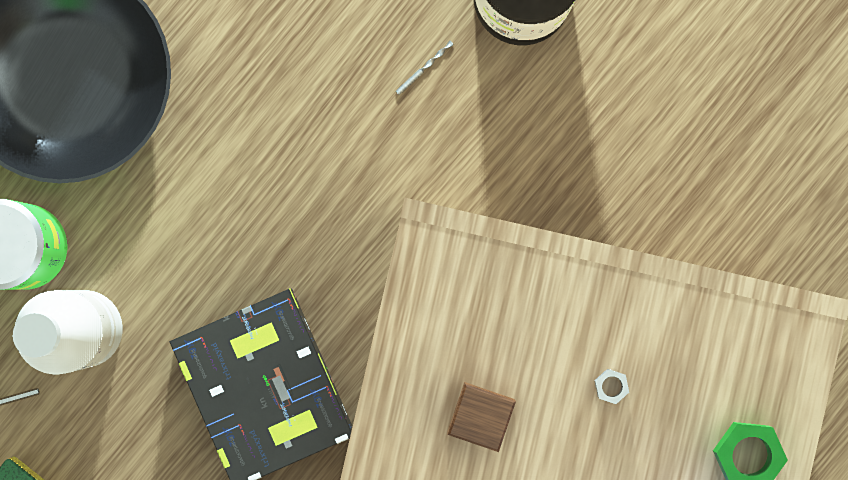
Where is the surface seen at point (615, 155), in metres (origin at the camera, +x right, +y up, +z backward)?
(0.148, 0.066, -1.837)

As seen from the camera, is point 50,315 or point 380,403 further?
point 50,315

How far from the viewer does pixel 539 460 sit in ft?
4.875

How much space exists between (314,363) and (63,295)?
207mm

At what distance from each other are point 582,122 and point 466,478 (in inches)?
17.19

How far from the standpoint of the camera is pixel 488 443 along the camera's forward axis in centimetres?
145.3

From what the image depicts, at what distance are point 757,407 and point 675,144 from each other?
394 millimetres

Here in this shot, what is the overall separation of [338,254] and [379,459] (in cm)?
37.3

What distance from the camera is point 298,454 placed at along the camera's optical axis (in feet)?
5.855

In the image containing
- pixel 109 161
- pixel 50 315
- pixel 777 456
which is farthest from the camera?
pixel 109 161

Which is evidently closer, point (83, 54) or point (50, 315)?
point (50, 315)

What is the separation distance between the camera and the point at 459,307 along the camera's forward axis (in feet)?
4.881

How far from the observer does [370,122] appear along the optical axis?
6.028 ft

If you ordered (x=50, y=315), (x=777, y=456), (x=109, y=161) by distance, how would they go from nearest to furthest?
(x=777, y=456)
(x=50, y=315)
(x=109, y=161)

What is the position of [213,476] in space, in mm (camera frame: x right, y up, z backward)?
(-163, -183, -1832)

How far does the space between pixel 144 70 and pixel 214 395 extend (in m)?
0.257

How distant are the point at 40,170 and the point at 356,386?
0.293 metres

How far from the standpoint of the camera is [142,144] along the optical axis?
1.798m

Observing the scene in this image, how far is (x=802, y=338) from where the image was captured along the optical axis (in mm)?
1487

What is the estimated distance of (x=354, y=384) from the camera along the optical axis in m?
1.833

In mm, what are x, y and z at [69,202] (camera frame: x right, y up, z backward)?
(-275, 29, -1836)

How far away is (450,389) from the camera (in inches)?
58.54

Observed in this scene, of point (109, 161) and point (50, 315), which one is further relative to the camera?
point (109, 161)
